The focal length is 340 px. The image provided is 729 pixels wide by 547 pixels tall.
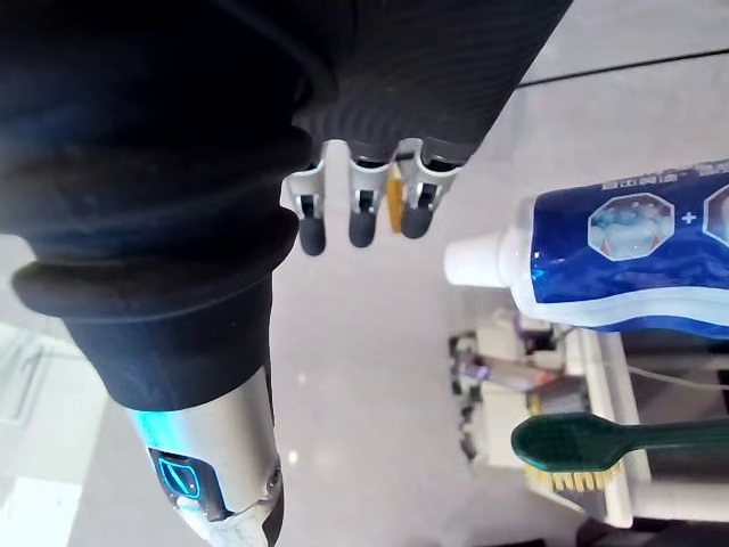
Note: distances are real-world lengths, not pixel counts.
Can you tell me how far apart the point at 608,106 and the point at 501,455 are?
0.85 meters

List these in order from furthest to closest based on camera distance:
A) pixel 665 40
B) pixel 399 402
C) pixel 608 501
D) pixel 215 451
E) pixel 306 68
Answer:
pixel 399 402, pixel 608 501, pixel 665 40, pixel 215 451, pixel 306 68

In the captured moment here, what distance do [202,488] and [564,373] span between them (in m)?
0.74

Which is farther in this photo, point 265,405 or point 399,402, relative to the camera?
point 399,402

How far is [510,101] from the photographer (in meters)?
0.40

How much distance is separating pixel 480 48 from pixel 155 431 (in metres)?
0.09

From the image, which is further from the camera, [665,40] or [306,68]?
[665,40]

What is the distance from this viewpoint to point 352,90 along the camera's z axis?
67mm

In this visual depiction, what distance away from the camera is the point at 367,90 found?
68 mm

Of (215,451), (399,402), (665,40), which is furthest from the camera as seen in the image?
(399,402)

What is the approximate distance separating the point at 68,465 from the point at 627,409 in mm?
1507

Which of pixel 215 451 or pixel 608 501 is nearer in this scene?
pixel 215 451

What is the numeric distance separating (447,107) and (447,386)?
3.668ft

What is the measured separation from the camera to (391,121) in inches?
3.16

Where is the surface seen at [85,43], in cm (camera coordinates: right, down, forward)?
(-2.4, -2.2, 3.1)

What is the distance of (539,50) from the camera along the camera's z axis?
2.86 inches

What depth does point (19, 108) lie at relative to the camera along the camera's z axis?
3.4cm

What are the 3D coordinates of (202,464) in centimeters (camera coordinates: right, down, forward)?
(-3.2, 3.7, 7.3)

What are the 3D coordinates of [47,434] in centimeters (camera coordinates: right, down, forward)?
(-99.4, 47.9, 111.8)

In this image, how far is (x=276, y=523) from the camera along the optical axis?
8.8 centimetres

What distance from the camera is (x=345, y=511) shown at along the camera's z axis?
1.06 m

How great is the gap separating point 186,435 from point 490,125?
104 mm

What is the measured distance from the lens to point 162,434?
0.07m
